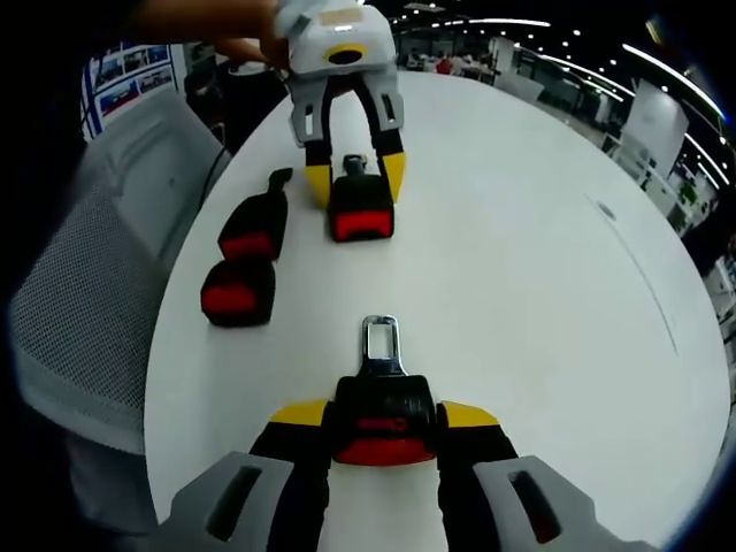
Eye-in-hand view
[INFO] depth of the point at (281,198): 20.8 cm
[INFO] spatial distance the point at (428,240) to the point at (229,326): 17.6 cm
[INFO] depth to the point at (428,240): 20.7 cm
